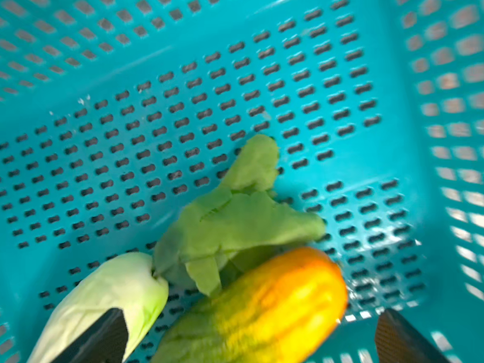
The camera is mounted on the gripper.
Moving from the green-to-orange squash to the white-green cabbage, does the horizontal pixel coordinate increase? No.
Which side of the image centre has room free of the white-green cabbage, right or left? Right.
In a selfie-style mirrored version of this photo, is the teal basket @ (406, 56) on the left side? Yes.
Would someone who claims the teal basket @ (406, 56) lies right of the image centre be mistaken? No.
